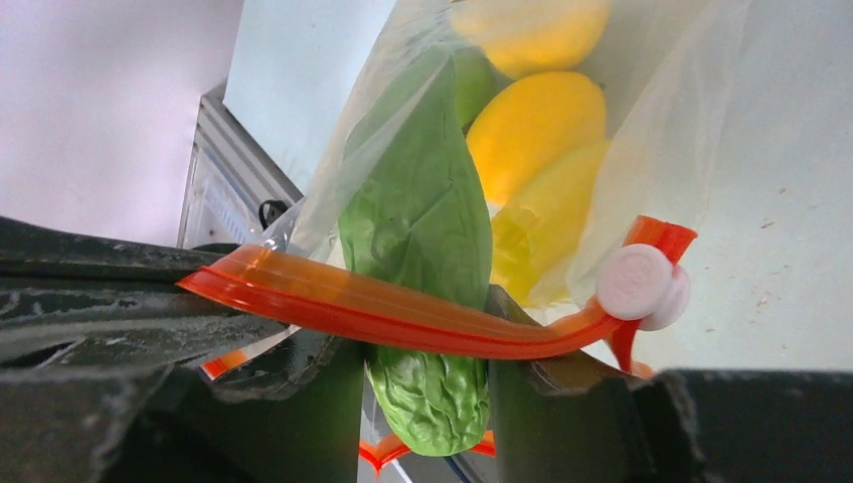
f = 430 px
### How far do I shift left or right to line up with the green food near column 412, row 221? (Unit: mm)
left by 4

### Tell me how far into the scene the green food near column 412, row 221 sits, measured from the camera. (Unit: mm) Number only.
111

